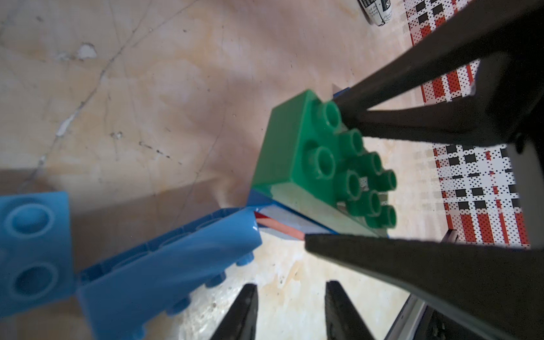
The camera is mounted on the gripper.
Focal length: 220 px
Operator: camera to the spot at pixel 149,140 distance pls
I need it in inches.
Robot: Roughly 4.4 in
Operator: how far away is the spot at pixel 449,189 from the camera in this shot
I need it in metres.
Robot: Roughly 0.534 m
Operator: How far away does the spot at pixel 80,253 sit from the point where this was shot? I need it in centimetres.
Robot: Roughly 9.2 cm
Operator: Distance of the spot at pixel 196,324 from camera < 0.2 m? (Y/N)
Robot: Y
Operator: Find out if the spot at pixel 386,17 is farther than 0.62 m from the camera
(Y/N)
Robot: N
